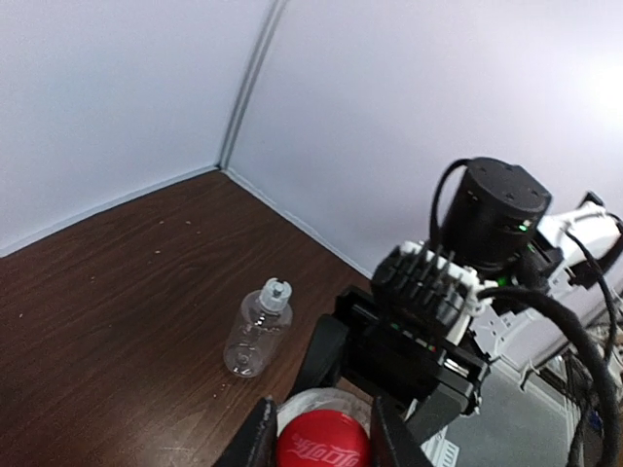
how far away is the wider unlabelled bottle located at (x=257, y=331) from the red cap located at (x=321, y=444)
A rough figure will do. 32 cm.
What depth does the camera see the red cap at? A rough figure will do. 8 cm.
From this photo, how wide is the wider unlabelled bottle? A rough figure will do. 6 cm.
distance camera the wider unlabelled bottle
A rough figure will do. 39 cm.
